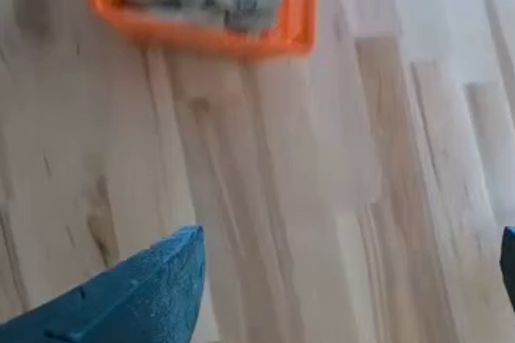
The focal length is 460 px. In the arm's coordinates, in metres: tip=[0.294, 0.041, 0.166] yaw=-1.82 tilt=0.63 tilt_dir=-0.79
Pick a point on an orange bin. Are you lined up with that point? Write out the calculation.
Orange bin: at (148, 27)
Going straight down, the gripper lands at: (224, 244)
Offset right in the image ≈ -0.051 m
Offset up in the image ≈ 0.108 m
Image right, in the arm's axes = (cos(yaw), sin(yaw)) = (cos(-1.82), sin(-1.82)) = (-0.247, -0.969)
Image up, in the arm's axes = (-sin(yaw), cos(yaw)) = (0.969, -0.247)
Move = offset right * image right + offset up * image up = -0.051 * (-0.247, -0.969) + 0.108 * (0.969, -0.247) = (0.117, 0.023) m
Target = tip + move = (0.294, 0.041) + (0.117, 0.023) = (0.411, 0.064) m
Length of the move = sqrt(0.117^2 + 0.023^2) = 0.119 m
Lined up (within 0.02 m)? 0.119 >= 0.02, so no
